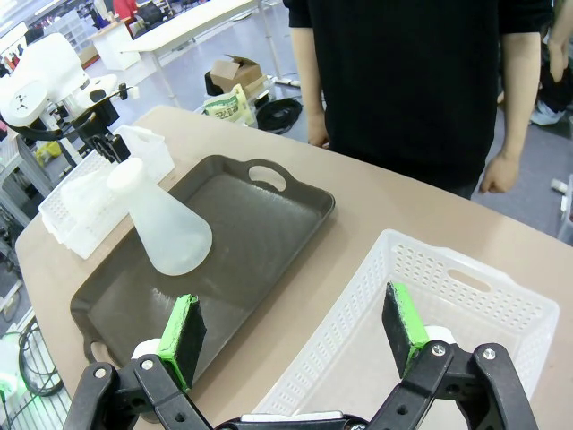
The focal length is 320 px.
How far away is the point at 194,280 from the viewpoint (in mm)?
449

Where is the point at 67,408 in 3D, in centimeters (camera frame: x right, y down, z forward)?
(-47.7, 39.9, 50.1)

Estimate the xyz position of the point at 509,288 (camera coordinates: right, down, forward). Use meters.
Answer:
(0.218, 0.064, 0.263)

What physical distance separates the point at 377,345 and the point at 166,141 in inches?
25.26

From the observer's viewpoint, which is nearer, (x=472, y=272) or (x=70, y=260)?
(x=472, y=272)

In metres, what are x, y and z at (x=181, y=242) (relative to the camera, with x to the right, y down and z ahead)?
(-0.146, 0.026, 0.426)

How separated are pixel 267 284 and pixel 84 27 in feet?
24.03

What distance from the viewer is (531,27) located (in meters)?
0.32

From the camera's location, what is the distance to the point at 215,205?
533 millimetres

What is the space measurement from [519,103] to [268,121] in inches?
76.73

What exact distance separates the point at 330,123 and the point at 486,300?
1.479 feet

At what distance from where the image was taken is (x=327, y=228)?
452mm

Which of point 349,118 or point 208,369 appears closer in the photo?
point 208,369

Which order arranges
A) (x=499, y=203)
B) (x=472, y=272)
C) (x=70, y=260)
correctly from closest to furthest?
(x=472, y=272) < (x=70, y=260) < (x=499, y=203)

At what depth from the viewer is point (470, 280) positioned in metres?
0.34

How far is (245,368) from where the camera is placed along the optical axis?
355mm

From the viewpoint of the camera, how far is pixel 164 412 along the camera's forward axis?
0.229 ft

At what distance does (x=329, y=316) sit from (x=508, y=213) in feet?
4.70

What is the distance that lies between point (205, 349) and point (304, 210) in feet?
0.80

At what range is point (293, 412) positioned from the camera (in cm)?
30.8

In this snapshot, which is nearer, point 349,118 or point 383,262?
point 383,262

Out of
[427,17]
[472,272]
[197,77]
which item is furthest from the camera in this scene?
[197,77]

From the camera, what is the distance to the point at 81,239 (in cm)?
51.1
